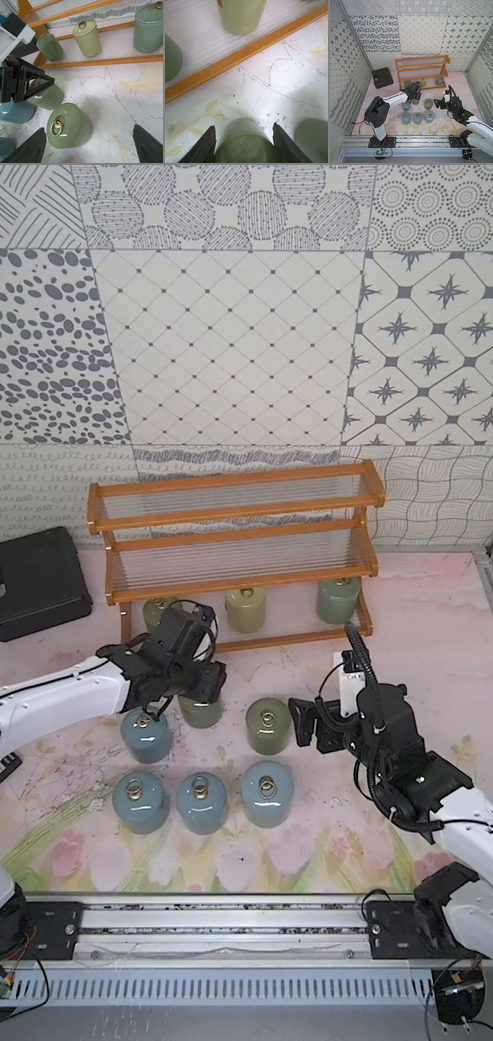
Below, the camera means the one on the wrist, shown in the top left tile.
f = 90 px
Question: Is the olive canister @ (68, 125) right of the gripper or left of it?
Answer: Left, as far as I can tell.

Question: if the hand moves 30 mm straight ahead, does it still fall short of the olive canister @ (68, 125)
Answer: yes

